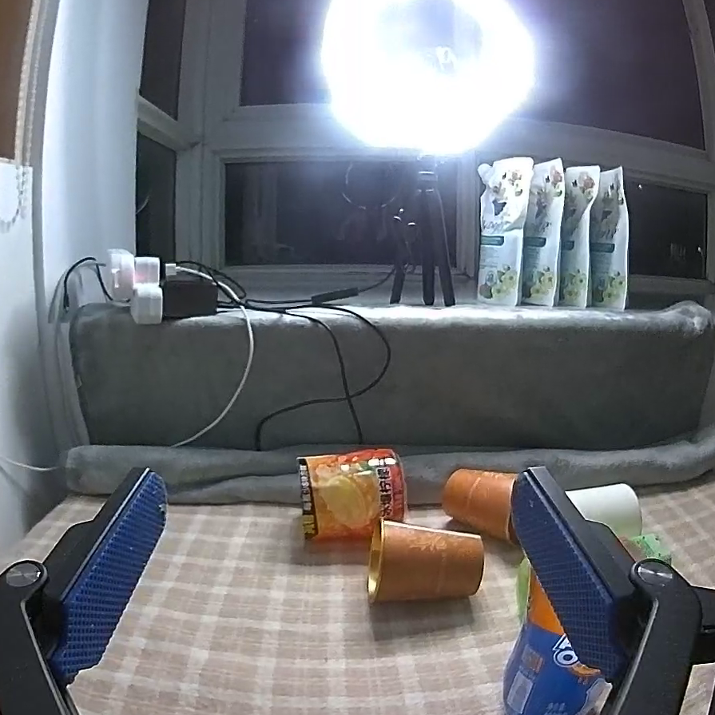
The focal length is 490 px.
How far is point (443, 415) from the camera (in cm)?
54.2
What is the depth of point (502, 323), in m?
0.528
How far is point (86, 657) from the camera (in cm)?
6.6
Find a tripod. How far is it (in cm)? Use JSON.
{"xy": [426, 224], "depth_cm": 59.2}
